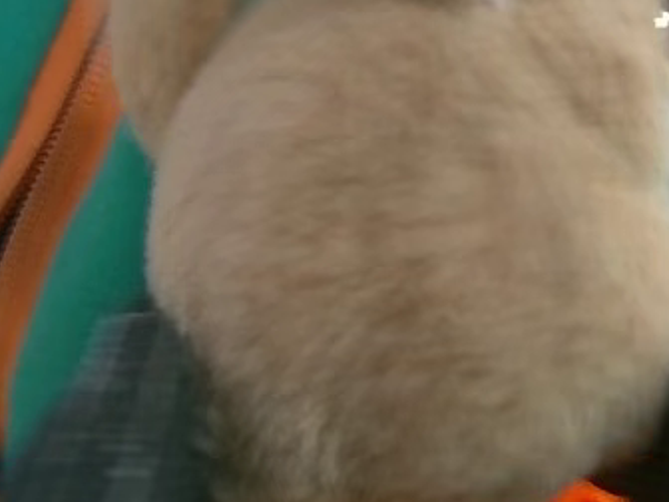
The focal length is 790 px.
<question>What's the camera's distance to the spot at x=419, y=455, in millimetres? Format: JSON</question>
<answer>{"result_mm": 70}</answer>
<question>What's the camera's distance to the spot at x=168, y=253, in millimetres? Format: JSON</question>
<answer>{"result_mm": 81}</answer>
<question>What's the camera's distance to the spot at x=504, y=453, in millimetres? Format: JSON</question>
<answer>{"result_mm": 69}</answer>
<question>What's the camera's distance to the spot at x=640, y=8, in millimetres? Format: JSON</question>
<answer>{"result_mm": 76}</answer>
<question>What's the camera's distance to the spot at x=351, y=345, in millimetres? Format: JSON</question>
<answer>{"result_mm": 70}</answer>
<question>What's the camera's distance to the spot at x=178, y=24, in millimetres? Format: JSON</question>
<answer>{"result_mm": 94}</answer>
